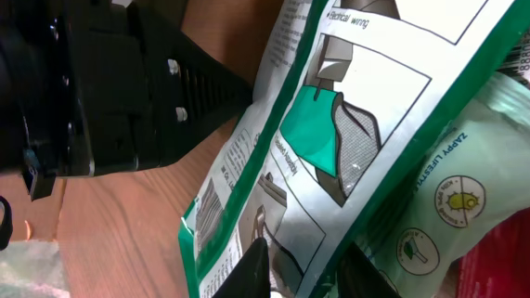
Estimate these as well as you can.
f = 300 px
> If the teal packet at (510, 161) were slid straight up to the top edge of the photo, would it still be in the left half?
no
> If we cropped this photo down to only its right half, would the teal packet at (510, 161) still be in it?
yes
> Does the teal packet at (510, 161) fail to be farther from the camera than the barcode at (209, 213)?
yes
